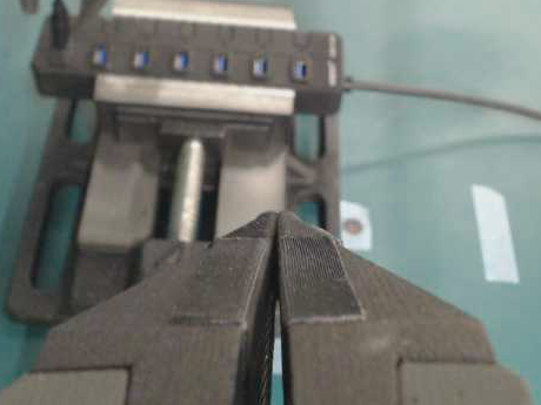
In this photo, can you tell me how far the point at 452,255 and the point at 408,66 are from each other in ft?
0.469

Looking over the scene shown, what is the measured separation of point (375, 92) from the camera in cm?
46.8

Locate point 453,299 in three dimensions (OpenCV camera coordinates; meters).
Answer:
(0.095, 0.051, 0.387)

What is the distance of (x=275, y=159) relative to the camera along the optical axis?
39.9 cm

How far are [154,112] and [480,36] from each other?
9.73 inches

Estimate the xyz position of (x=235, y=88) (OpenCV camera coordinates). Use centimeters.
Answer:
(-1.8, -5.9, 38.5)

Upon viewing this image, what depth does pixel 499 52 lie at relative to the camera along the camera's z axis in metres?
0.498

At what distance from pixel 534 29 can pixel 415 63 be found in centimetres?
9.9

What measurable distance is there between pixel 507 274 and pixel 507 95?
13.4 cm

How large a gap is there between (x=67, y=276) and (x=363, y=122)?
0.195m

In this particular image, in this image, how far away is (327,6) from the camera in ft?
1.672

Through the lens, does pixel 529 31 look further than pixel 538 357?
Yes

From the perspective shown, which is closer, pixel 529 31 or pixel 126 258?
pixel 126 258

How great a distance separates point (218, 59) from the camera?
39.4 centimetres

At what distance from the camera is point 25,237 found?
1.242ft

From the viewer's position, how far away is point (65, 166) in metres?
0.407

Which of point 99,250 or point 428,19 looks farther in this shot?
point 428,19

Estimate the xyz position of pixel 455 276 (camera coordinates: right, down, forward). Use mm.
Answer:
(98, 39, 395)

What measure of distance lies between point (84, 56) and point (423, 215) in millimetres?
202

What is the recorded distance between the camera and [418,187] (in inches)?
16.82

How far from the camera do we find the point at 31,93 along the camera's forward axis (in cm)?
44.5
